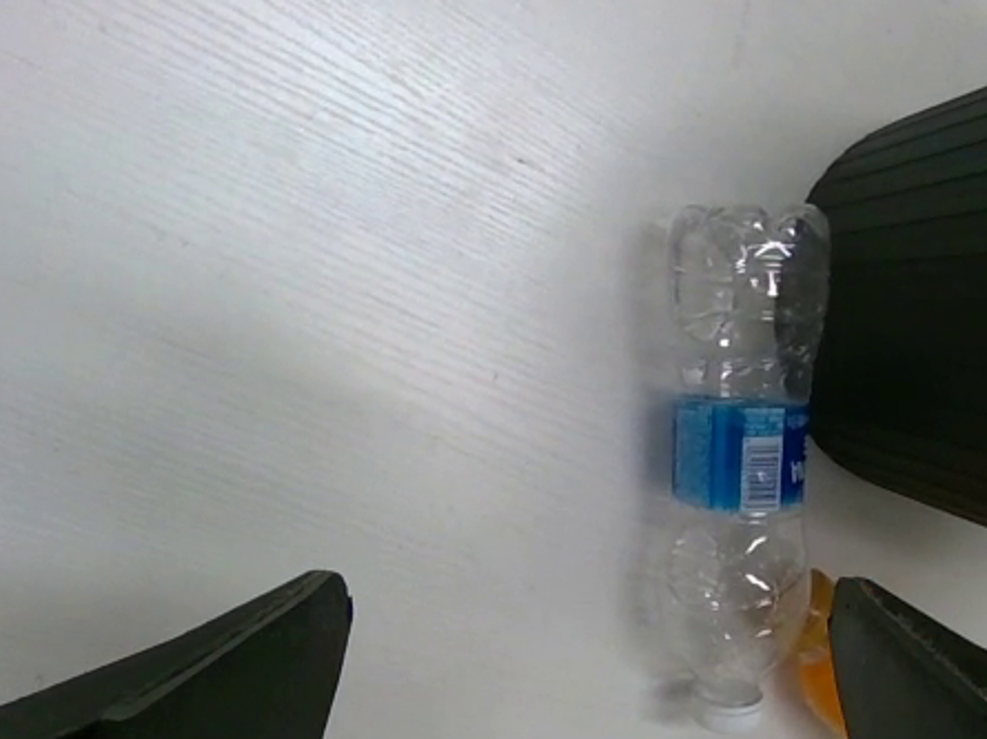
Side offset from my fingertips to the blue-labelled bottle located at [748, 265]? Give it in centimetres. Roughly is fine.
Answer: right: 6 cm
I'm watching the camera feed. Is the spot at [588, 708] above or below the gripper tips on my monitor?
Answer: below
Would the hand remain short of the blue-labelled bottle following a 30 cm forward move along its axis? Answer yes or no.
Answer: no
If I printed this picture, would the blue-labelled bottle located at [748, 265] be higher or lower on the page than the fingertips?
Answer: higher
